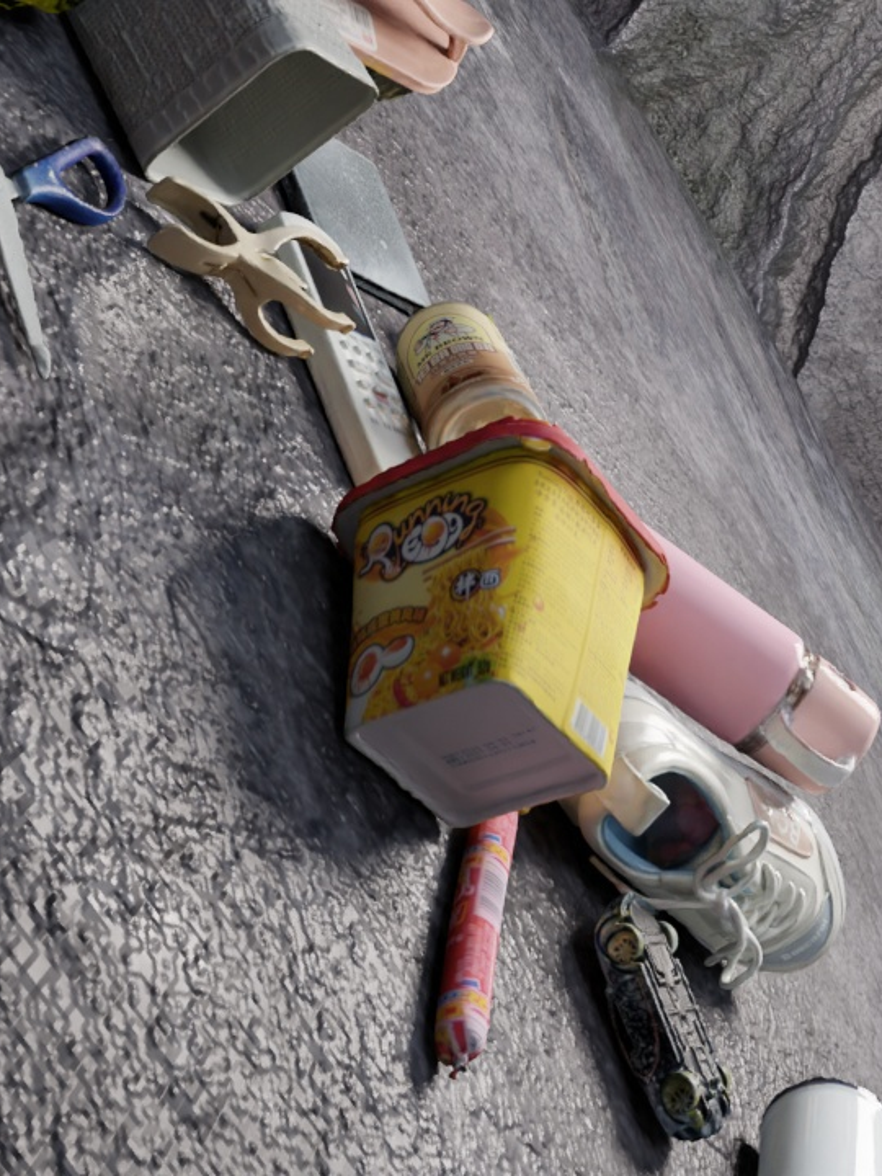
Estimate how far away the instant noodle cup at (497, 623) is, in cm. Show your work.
Edge pixels: (495, 422), (495, 818)
Real size ≈ 15.5 cm
Size in the image = 818 - 422 = 396 px
Focal length ≈ 1500 px
Depth = focal length * real size / size in the image = 1500 * 15.5 / 396 = 58.7 cm
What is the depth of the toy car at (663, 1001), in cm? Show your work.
Edge pixels: (616, 900), (704, 1139)
Real size ≈ 10.9 cm
Size in the image = sqrt((704 - 616)^2 + (1139 - 900)^2) = 255 px
Depth = focal length * real size / size in the image = 1500 * 10.9 / 255 = 64.1 cm
